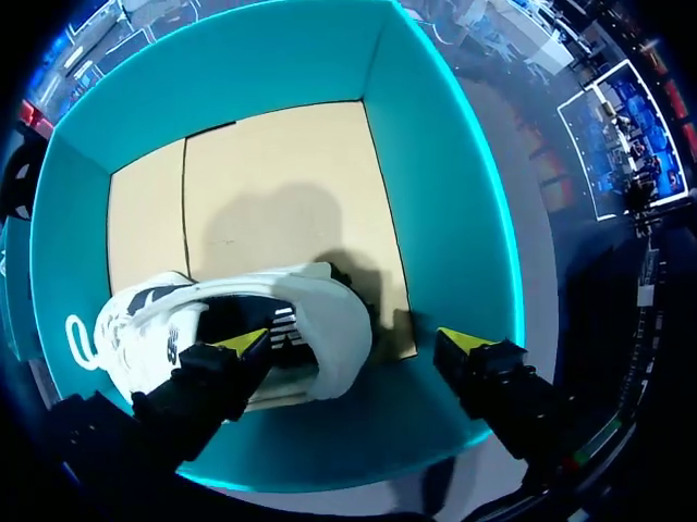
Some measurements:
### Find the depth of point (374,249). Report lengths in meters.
0.216 m.

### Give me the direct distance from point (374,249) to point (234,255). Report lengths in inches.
5.2 in.

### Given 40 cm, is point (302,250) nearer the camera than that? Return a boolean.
True

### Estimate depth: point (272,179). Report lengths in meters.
0.206 m.

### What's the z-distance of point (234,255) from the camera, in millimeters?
195 mm.

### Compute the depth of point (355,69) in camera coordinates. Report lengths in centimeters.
17.5 cm.

